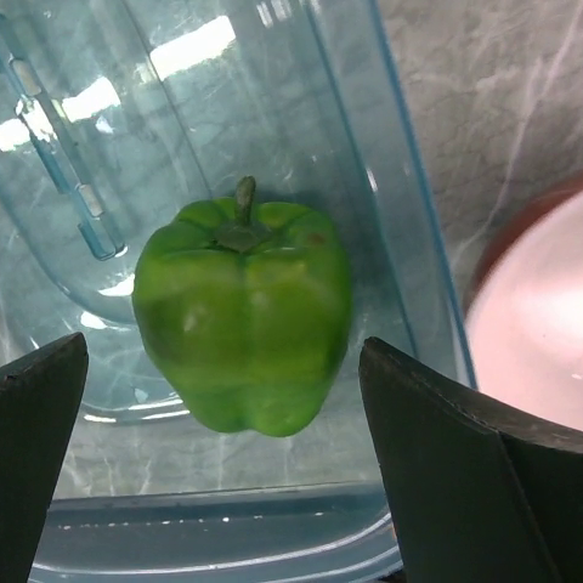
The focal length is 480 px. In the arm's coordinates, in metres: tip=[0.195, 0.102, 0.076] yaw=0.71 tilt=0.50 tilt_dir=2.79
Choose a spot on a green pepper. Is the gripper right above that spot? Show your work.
Green pepper: at (242, 294)
Going straight down, the gripper lands at: (219, 348)
Offset right in the picture ~ 0.006 m
Offset up in the picture ~ 0.018 m
Picture right, in the arm's axes = (cos(yaw), sin(yaw)) = (cos(0.71), sin(0.71)) = (0.758, 0.652)
Picture up, in the arm's axes = (-sin(yaw), cos(yaw)) = (-0.652, 0.758)
Move = offset right * picture right + offset up * picture up = 0.006 * (0.758, 0.652) + 0.018 * (-0.652, 0.758) = (-0.007, 0.018) m
Goal = tip + move = (0.195, 0.102) + (-0.007, 0.018) = (0.188, 0.120) m
Length of the move = sqrt((-0.007)**2 + 0.018**2) = 0.019 m
Lined up (within 0.02 m)? 0.019 < 0.02, so yes
